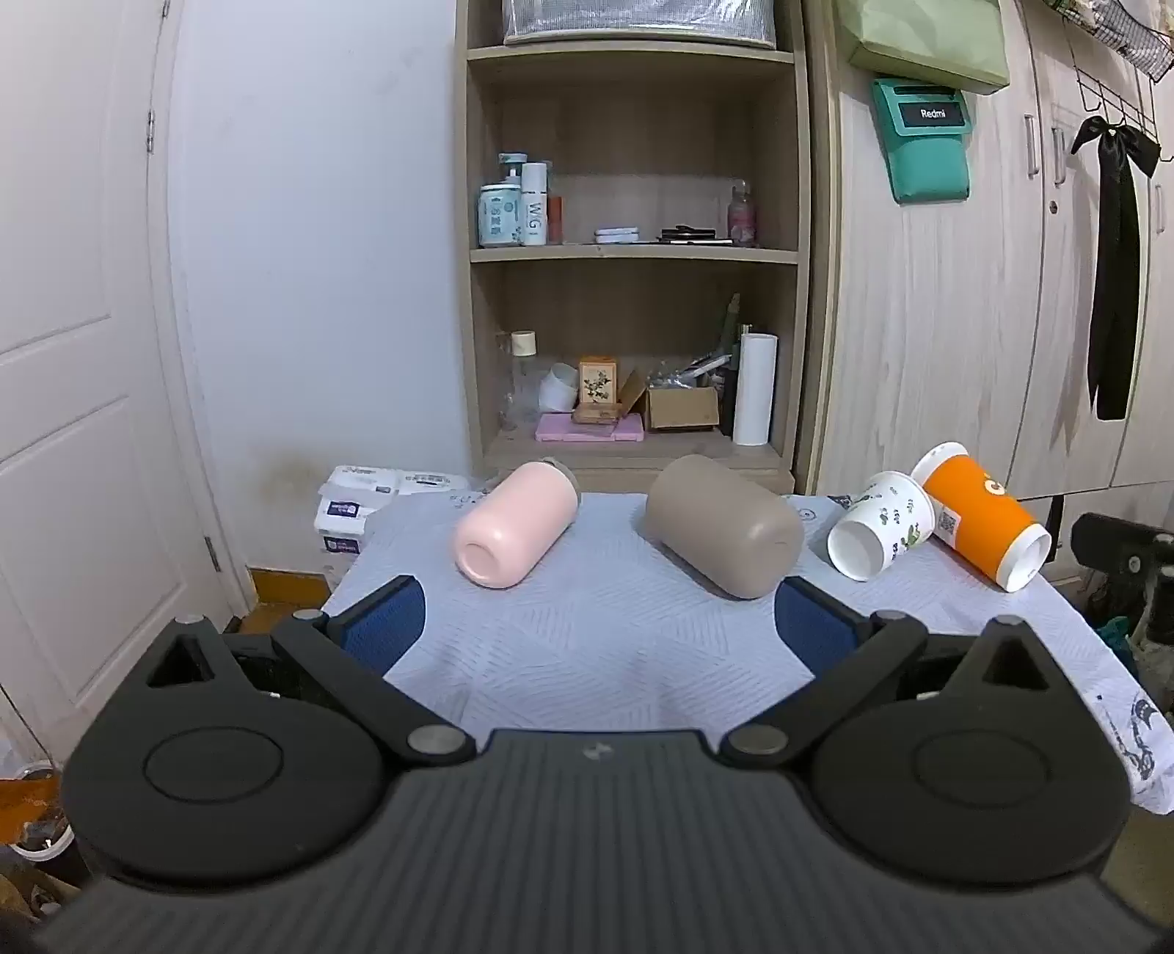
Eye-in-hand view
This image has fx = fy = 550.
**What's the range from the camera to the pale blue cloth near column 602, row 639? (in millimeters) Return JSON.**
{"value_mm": 333}

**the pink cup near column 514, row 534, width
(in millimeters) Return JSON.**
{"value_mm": 61}

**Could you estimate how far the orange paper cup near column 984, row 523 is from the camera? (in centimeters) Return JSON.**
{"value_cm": 36.0}

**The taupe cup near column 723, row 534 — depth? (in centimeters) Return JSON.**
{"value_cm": 35.4}

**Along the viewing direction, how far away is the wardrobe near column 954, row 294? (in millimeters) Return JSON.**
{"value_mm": 635}

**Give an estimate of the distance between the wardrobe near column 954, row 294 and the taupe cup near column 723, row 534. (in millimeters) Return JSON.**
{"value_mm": 584}

